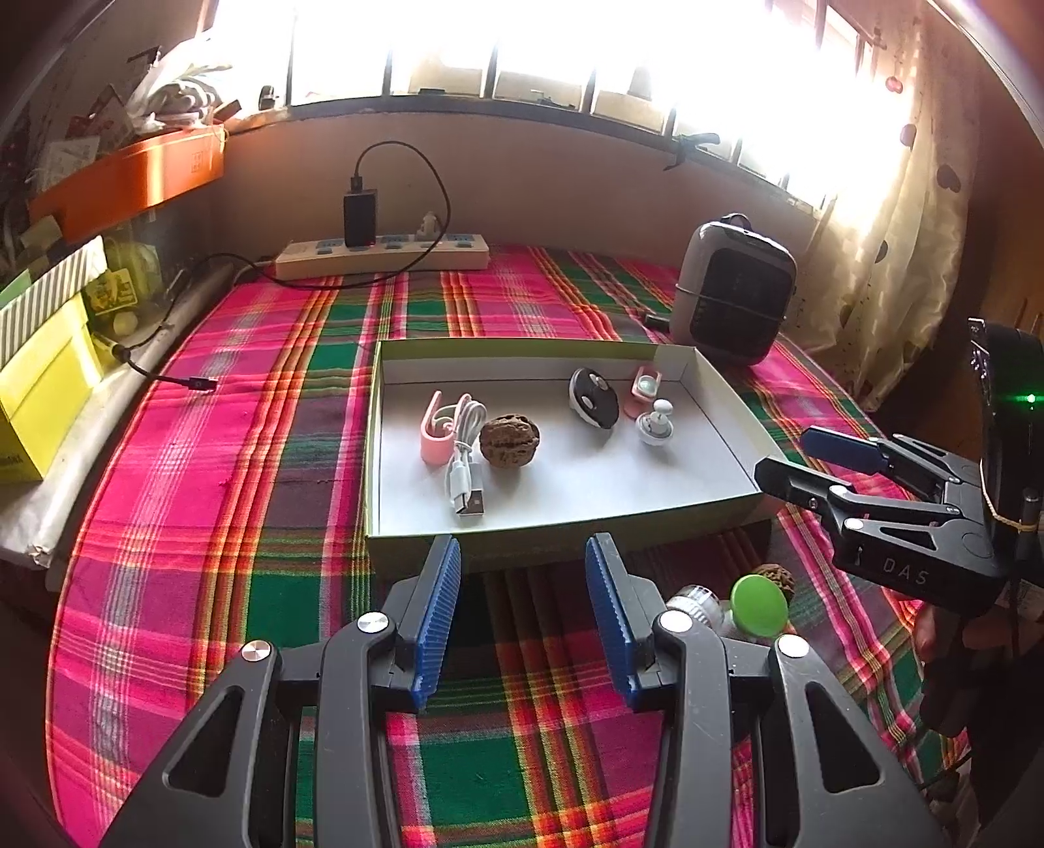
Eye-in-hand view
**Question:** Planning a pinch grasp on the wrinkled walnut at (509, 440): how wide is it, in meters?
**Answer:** 0.032 m

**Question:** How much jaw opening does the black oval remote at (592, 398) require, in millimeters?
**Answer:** 42 mm

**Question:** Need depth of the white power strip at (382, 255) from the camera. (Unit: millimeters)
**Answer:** 403 mm

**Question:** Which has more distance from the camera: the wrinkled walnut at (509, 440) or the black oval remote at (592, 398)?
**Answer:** the black oval remote

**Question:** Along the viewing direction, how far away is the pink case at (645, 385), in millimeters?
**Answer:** 270 mm

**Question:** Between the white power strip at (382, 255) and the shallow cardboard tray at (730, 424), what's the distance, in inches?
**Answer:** 15.5 in

